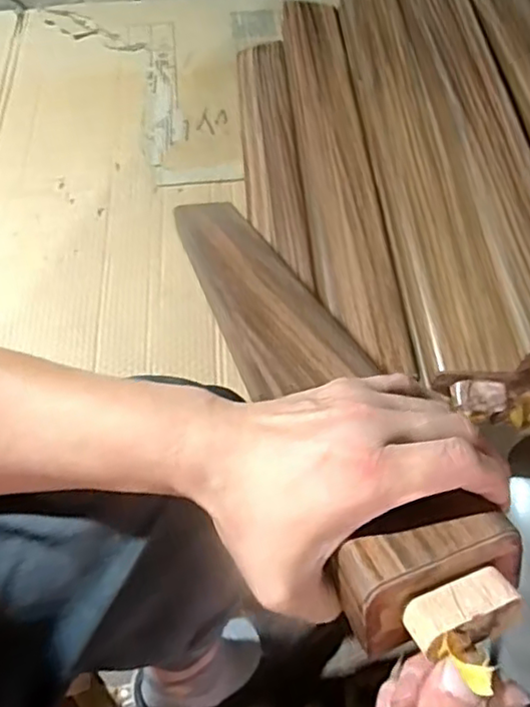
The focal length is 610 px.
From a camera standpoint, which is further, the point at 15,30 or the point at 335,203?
the point at 15,30

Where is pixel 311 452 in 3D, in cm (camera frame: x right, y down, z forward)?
(2.1, 4.3, 27.8)

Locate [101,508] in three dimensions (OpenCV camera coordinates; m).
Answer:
(-0.088, 0.082, 0.343)

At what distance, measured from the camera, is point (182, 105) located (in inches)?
37.72

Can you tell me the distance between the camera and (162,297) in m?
0.779

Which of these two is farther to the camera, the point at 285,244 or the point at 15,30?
the point at 15,30

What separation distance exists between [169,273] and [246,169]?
209 millimetres

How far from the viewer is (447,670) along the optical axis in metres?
0.247

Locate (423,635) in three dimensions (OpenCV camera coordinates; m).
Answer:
(0.062, 0.108, 0.250)

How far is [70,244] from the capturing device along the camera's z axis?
834 mm

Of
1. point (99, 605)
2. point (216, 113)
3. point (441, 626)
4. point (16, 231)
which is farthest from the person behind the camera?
point (216, 113)

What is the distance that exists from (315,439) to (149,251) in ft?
1.907

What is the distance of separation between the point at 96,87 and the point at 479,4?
2.046ft

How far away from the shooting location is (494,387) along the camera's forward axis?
557mm

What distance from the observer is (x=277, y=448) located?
0.939 feet

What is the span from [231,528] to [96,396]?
98 mm

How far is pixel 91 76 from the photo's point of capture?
100.1cm

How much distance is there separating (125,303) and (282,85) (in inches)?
16.20

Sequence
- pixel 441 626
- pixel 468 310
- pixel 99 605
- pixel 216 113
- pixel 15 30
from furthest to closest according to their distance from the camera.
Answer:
pixel 15 30 > pixel 216 113 > pixel 468 310 > pixel 99 605 > pixel 441 626

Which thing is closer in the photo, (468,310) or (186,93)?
(468,310)

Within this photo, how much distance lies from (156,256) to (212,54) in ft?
1.475

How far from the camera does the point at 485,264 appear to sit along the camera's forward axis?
1.940 feet

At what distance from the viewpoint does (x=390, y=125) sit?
721 millimetres
